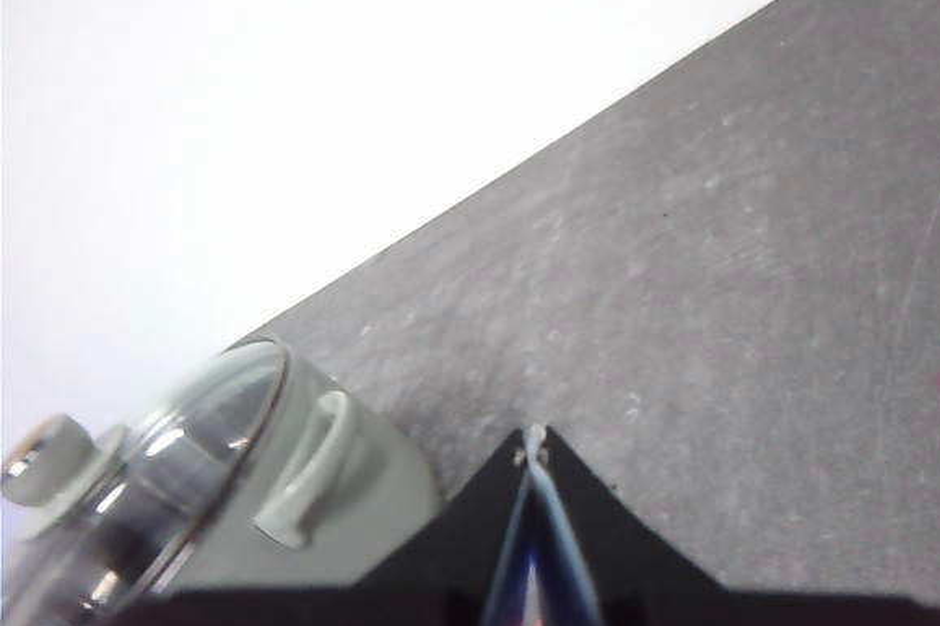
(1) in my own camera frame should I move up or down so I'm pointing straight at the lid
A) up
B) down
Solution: B
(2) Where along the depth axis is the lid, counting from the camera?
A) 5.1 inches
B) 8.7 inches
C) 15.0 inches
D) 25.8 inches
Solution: C
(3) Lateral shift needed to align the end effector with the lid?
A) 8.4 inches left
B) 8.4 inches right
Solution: A
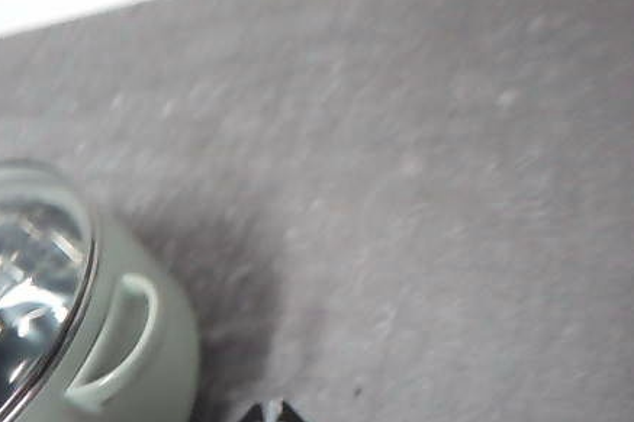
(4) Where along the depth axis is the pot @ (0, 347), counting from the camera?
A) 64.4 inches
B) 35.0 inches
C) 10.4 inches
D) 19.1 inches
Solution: D
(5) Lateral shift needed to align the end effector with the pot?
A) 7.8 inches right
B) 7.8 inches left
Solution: B
